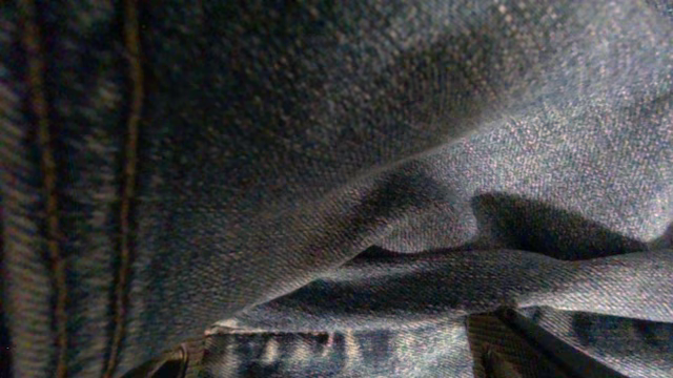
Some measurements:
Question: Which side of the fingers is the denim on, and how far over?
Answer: Left: 4 millimetres.

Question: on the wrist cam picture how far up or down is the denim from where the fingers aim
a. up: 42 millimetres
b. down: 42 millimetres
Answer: a

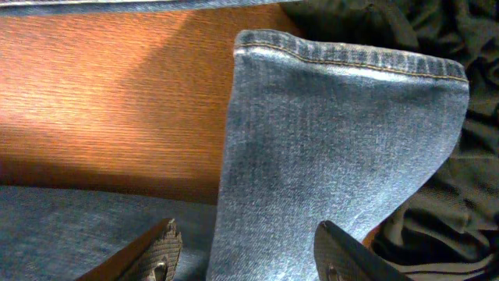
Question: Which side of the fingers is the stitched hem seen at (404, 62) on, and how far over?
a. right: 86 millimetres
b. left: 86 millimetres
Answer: a

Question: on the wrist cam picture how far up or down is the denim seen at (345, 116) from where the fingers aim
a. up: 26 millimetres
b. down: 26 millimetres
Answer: a

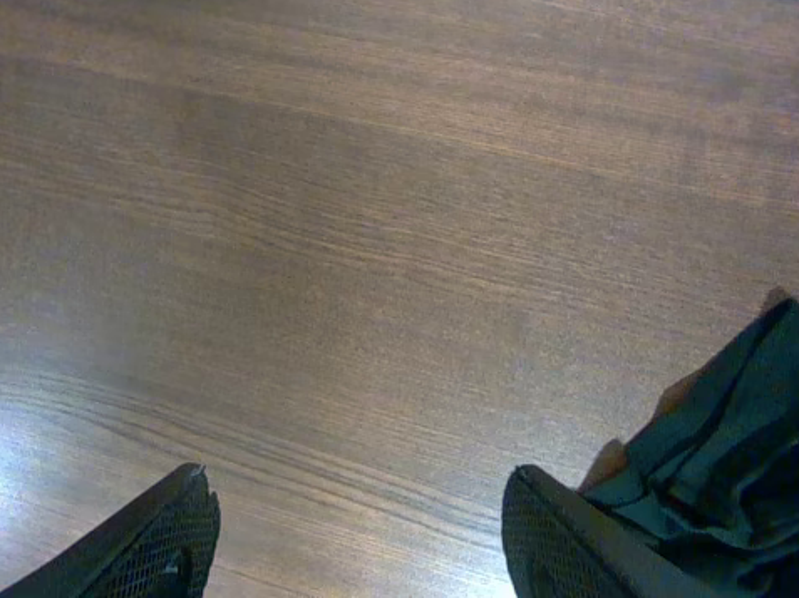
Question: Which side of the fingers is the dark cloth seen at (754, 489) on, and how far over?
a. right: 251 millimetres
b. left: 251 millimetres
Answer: a

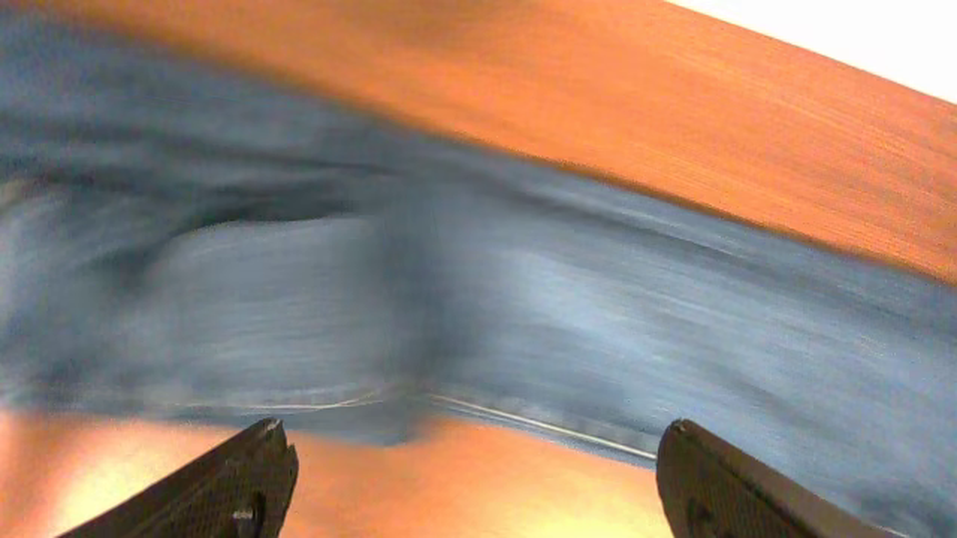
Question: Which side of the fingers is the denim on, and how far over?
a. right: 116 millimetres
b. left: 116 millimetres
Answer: b

